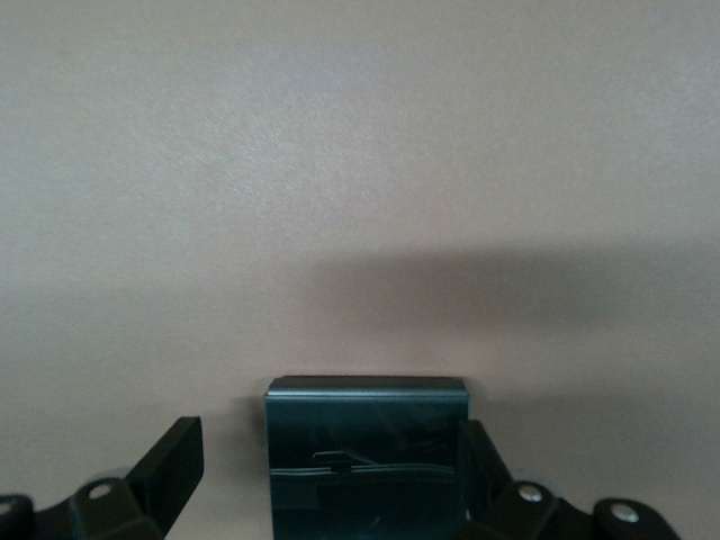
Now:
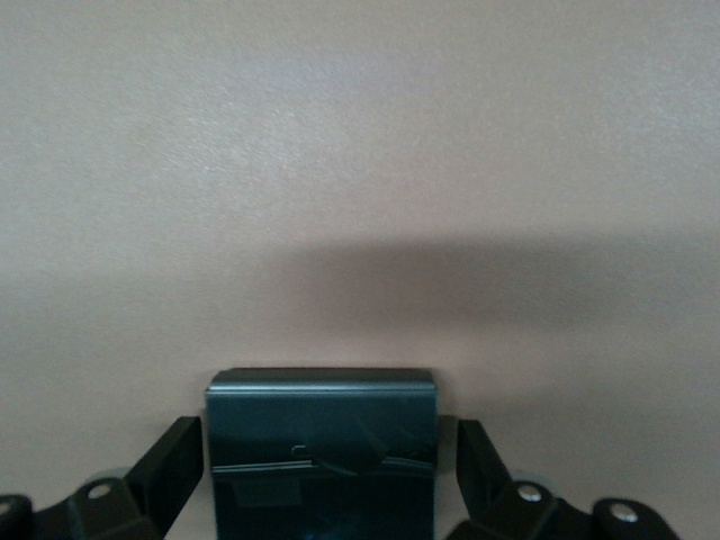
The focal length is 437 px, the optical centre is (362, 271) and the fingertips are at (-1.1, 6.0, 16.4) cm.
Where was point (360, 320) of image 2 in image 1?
[390, 328]
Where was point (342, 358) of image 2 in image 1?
[382, 366]
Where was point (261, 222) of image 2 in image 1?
[285, 232]
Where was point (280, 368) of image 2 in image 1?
[327, 376]
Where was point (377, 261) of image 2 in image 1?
[403, 272]
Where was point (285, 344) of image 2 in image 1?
[328, 354]
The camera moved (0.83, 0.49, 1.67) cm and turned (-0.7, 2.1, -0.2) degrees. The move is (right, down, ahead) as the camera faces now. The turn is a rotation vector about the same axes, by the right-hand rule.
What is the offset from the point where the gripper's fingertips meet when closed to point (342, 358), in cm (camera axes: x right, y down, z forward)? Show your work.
Same point in image 1: (382, 366)
Lens distortion: small
Corrected for the turn = (382, 366) rotated by (0.7, -2.1, 0.2) degrees = (366, 360)
Disparity in x = 366 - 342 = 24 px
Pixels from centre = 366 - 362 = 4 px
Depth = (focal length * move right - pixels from centre * move ahead) / disparity = (437 * 0.83 - 4 * 1.67) / 24 = (362.71 - 6.68) / 24 = 356.03 / 24 = 14.8 cm
Right of the camera = (x - centre x) * depth / focal length = (342 - 362) * 14.8 / 437 = -0.7 cm
Down from the camera = (y - centre y) * depth / focal length = (358 - 271) * 14.8 / 437 = 2.9 cm
Offset = (right, down, depth) - fingertips = (-0.7, 2.9, 14.8) - (-1.1, 6.0, 16.4) = (0.4, -3.1, -1.6) cm
Between the fingers? no
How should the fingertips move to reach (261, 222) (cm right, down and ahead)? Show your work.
Same point in image 1: (285, 232)
Lens distortion: small
Corrected for the turn = (285, 232) rotated by (0.7, -2.1, 0.2) degrees = (268, 226)
Disparity in x = 268 - 261 = 7 px, too small to triangulate
Estimated depth ~ 14.4 cm
Right of the camera = (x - centre x) * depth / focal length = (261 - 362) * 14.4 / 437 = -3.3 cm
Down from the camera = (y - centre y) * depth / focal length = (222 - 271) * 14.4 / 437 = -1.6 cm
Offset = (right, down, depth) - fingertips = (-3.3, -1.6, 14.4) - (-1.1, 6.0, 16.4) = (-2.2, -7.6, -2.0) cm
Between the fingers? no
